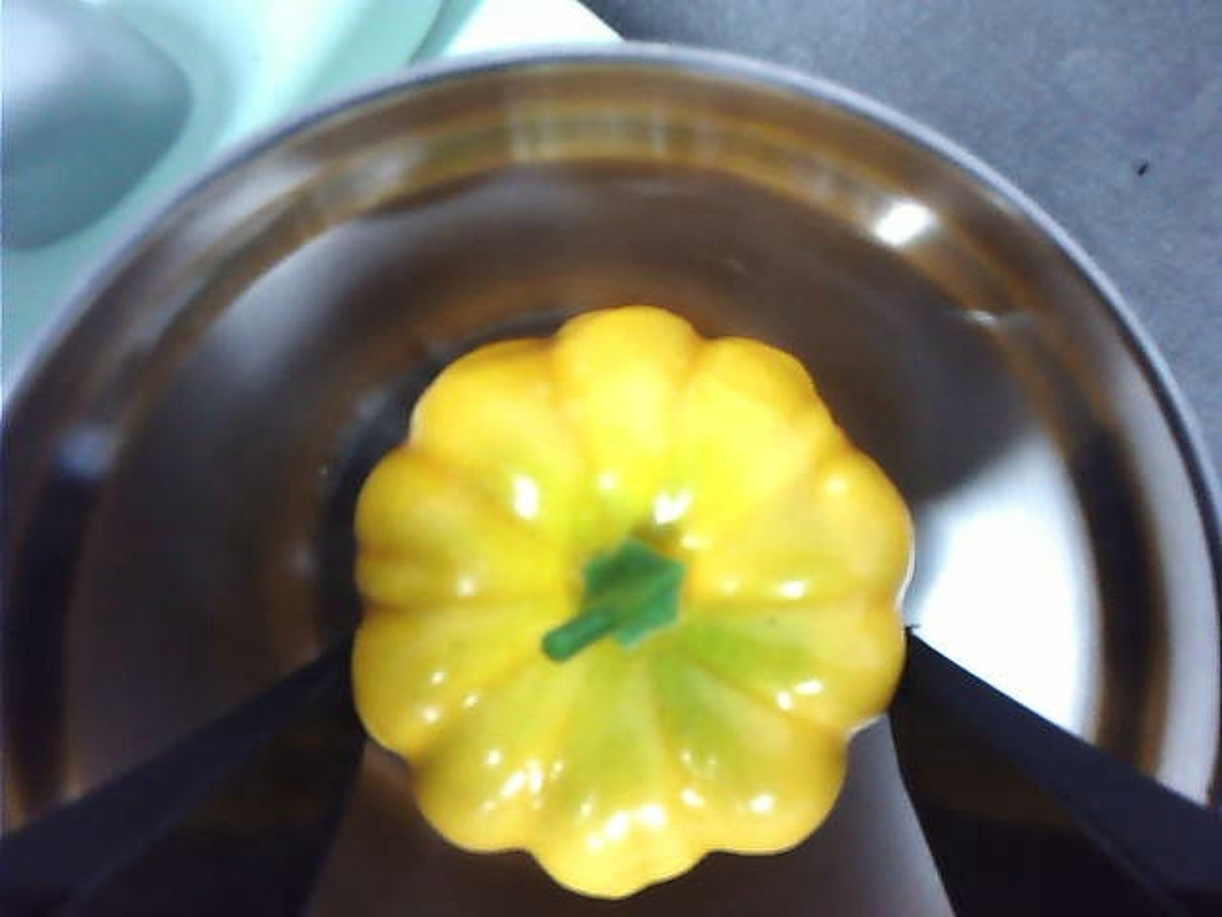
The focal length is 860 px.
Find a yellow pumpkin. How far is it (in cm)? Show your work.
Location: (613, 574)
Opposite edges: (361, 498), (887, 700)
Size in the image = √((887 − 361)² + (700 − 498)²) = 563 px
True size ≈ 6.4 cm
Depth = focal length × true size ÷ size in the image = 860 × 6.4 ÷ 563 = 9.8 cm
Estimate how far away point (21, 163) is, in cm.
11.2
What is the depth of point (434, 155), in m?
0.104
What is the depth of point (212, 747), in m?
0.090
